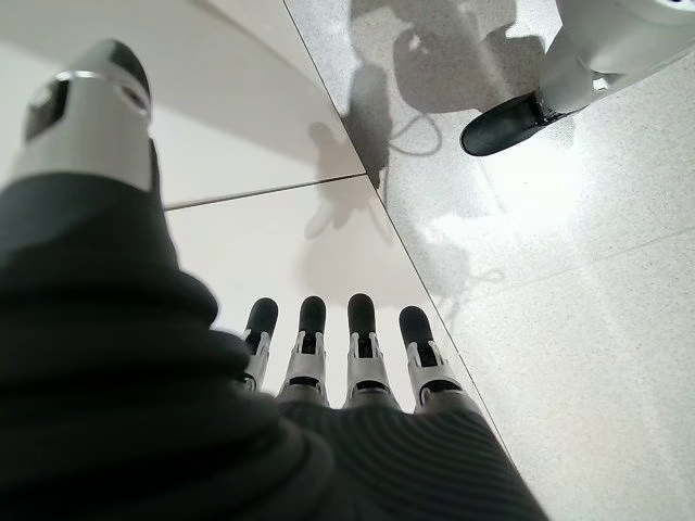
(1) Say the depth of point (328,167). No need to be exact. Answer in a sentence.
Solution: It's about 41 centimeters away.
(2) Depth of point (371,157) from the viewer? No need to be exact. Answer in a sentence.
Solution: That's 59 centimeters.
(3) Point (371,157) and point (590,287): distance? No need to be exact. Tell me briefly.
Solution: Close to 40 centimeters.
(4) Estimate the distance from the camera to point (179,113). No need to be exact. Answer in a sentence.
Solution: It's roughly 20 centimeters from the lens.
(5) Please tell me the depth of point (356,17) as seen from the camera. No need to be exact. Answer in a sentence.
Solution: I'd estimate 56 centimeters.
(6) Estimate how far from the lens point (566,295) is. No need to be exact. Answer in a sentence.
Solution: I'd say 55 centimeters.
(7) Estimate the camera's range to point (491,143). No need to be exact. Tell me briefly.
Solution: Approximately 53 centimeters.
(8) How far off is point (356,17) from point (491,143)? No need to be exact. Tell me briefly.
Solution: 29 centimeters or so.
